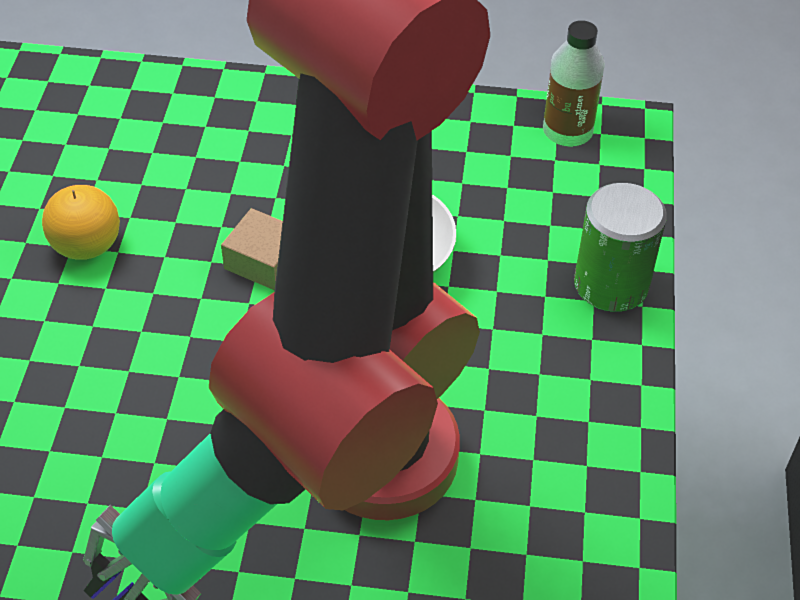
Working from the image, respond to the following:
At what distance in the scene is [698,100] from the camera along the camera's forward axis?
100.70 inches

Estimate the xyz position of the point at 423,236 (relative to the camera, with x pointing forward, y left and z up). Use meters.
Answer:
(0.924, -0.016, 0.044)

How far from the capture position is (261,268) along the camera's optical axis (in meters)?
1.296

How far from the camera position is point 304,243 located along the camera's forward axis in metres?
0.801

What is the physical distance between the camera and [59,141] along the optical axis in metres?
1.441

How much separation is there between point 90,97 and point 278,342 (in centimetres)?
75.9

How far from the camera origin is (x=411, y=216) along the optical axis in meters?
0.896

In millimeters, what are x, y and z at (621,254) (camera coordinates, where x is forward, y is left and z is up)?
(1232, -204, 42)

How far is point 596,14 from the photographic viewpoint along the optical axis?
2.717 m

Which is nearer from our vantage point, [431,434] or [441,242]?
[431,434]

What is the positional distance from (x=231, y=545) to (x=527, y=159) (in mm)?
651

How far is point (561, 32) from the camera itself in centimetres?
268.0

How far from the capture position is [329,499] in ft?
2.694

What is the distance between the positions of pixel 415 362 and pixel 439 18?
12.43 inches

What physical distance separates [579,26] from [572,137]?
128 millimetres

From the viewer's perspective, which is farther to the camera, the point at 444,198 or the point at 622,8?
the point at 622,8

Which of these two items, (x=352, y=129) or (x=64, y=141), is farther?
(x=64, y=141)
